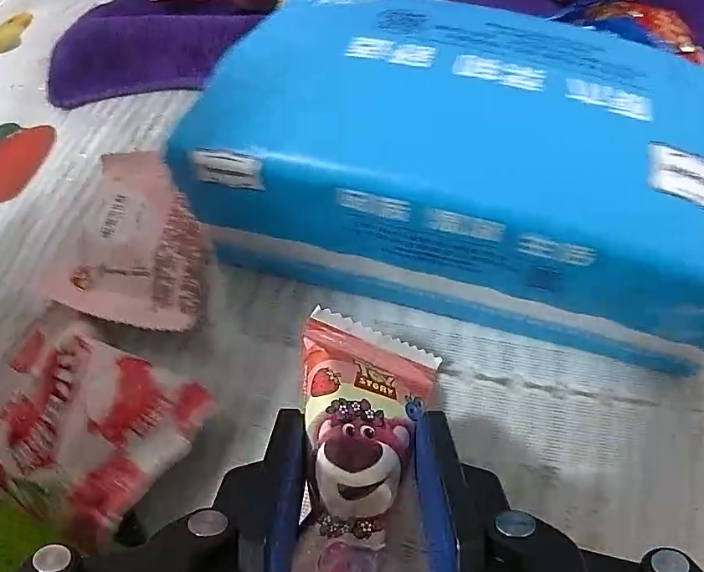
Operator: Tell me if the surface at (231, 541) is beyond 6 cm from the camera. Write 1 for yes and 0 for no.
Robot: 1
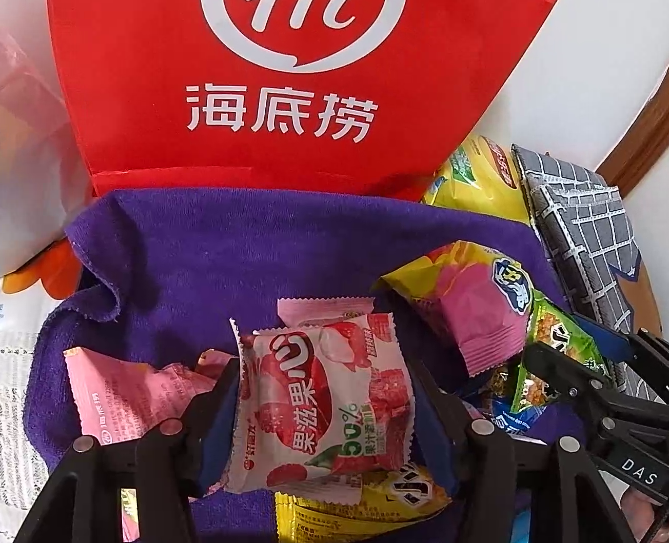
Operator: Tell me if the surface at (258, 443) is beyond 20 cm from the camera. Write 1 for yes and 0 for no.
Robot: 0
